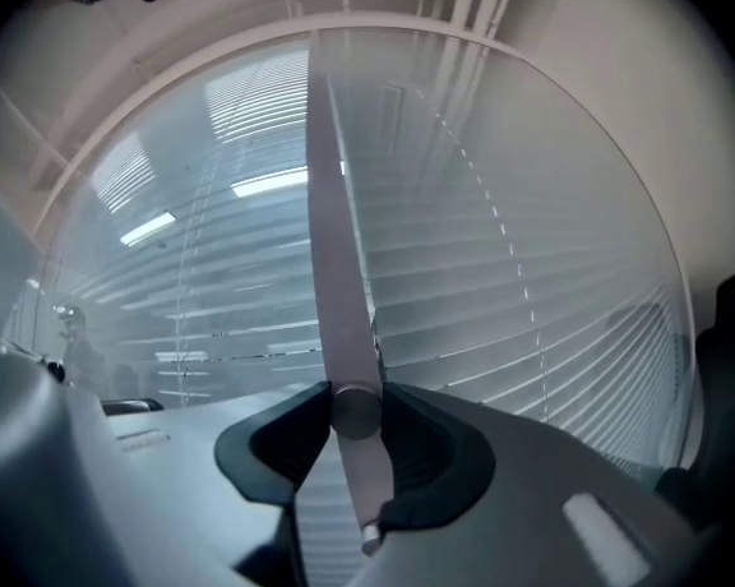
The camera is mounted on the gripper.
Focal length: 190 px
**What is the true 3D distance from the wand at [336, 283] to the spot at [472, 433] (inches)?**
3.9 in

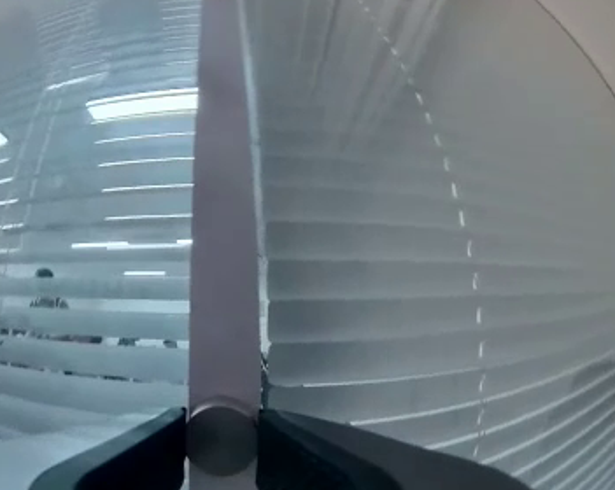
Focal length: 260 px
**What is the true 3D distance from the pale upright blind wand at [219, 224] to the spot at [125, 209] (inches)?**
3.5 in

